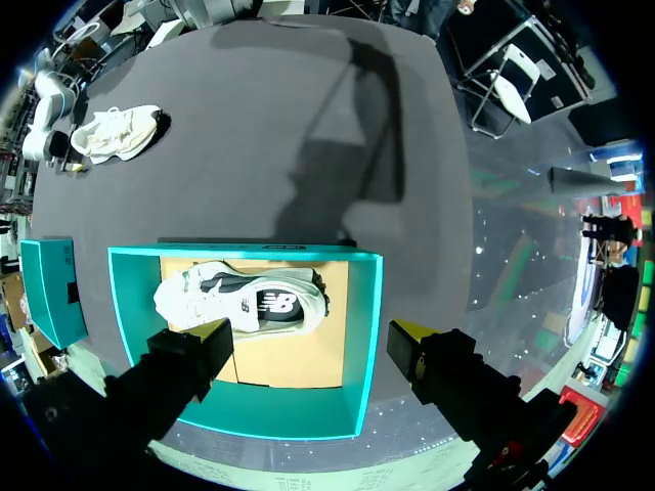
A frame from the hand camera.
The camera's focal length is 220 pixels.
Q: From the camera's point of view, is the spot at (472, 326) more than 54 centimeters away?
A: Yes.
